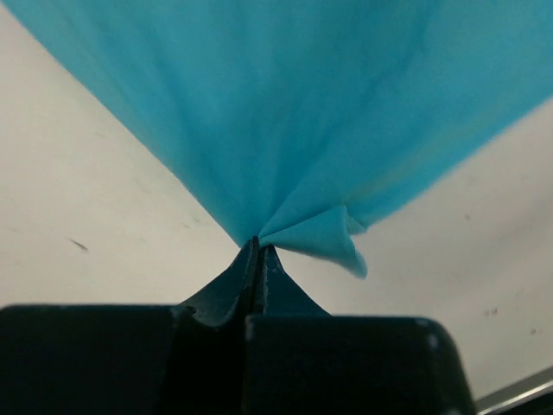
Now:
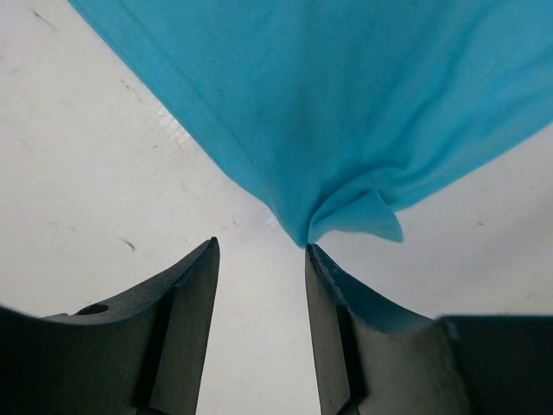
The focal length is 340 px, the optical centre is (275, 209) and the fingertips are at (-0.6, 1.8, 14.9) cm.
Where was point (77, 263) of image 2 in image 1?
[21, 266]
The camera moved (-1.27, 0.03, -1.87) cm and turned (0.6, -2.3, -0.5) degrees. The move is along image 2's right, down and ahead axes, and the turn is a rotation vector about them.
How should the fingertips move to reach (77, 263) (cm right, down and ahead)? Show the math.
In image 1: (21, 266)
Lens distortion: small
With the camera's turn undone = (21, 266) rotated by (-0.6, 2.3, 0.5) degrees = (41, 266)
Shift in x = 41 − 77 = -36 px
Pixels from centre = 41 − 275 = -234 px
Depth = (focal length × move right − pixels from centre × move ahead) ÷ shift = (340 × (-1.27) − (-234) × (-1.87)) ÷ (-36) = (-431.8 − 437.58) ÷ (-36) = -869.38 ÷ (-36) = 24.1 cm
Right of the camera ≈ -14.2 cm
Down from the camera ≈ 3.9 cm
Offset = (right, down, depth) − fingertips = (-14.2, 3.9, 24.1) − (-0.6, 1.8, 14.9) = (-13.6, 2.1, 9.2) cm
Would closing now pinch that exact spot? no
